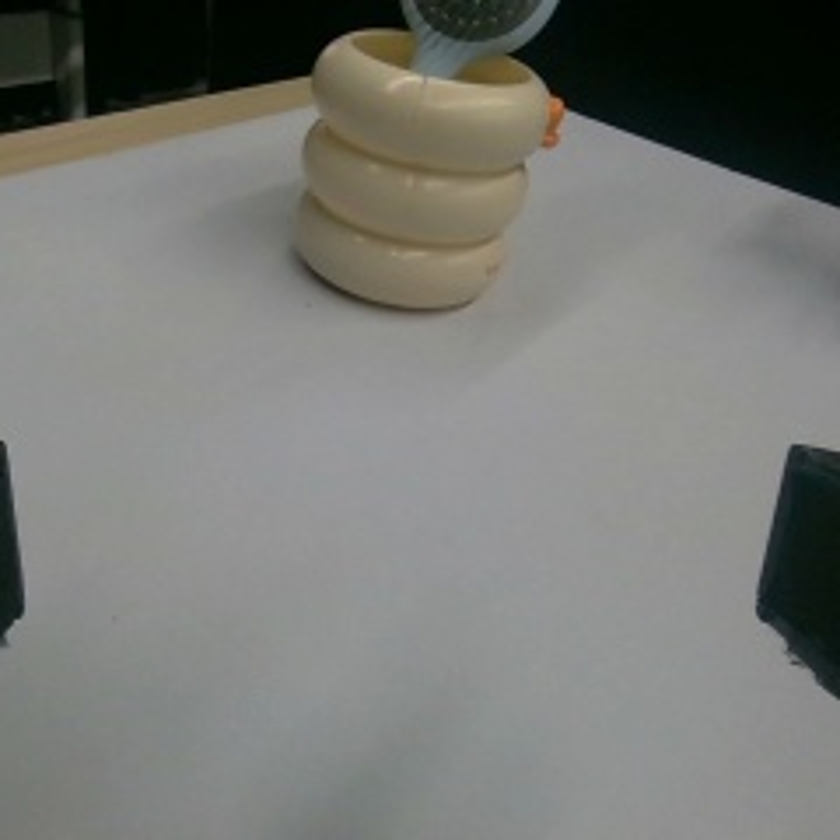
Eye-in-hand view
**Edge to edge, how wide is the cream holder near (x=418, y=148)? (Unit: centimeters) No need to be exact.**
That'd be about 10 cm.

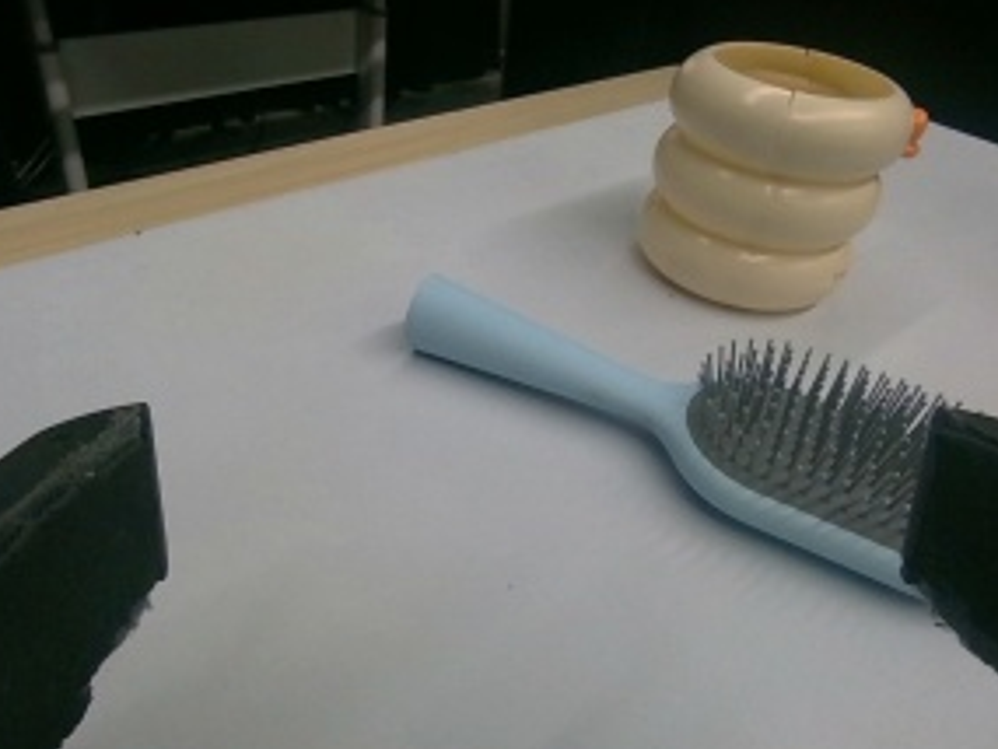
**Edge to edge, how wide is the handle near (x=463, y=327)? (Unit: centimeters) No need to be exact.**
That'd be about 2 cm.

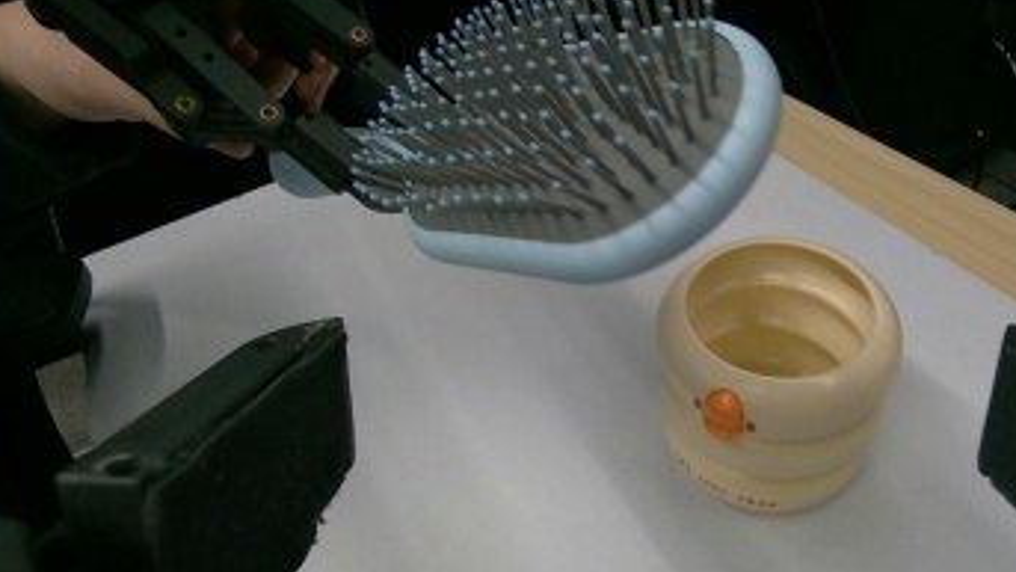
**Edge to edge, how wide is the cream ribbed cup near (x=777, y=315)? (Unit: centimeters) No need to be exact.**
That'd be about 9 cm.

